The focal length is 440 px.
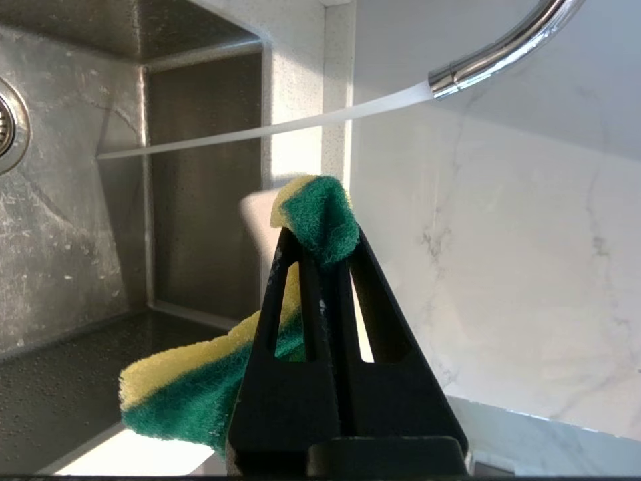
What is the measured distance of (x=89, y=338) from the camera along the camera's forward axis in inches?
21.18

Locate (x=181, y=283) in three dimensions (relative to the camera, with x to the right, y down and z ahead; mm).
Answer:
(-212, 66, 654)

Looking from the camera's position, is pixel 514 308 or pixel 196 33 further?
pixel 514 308

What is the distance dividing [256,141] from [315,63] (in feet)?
0.673

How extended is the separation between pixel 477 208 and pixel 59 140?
0.577m

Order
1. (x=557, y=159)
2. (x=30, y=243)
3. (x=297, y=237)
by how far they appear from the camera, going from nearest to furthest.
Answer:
(x=297, y=237), (x=30, y=243), (x=557, y=159)

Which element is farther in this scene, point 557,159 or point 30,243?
point 557,159

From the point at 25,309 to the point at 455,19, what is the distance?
2.240ft

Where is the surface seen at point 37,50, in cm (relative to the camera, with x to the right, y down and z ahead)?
(-33.8, -22.8, 49.6)

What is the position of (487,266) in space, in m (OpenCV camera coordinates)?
(0.242, 0.039, 0.664)

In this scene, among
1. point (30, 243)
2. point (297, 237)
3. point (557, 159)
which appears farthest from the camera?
point (557, 159)

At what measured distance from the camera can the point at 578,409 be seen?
62.9cm

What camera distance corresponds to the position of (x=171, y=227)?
649mm

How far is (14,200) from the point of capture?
483 mm

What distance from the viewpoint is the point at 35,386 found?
0.427 m

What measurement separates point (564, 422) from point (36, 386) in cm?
67.5

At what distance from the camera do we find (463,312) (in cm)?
68.7

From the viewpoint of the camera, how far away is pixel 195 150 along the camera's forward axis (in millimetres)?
617

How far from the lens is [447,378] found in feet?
2.295

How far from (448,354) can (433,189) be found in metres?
0.258

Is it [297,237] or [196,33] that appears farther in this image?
[196,33]

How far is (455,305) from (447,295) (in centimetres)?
1.9

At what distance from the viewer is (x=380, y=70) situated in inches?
26.78
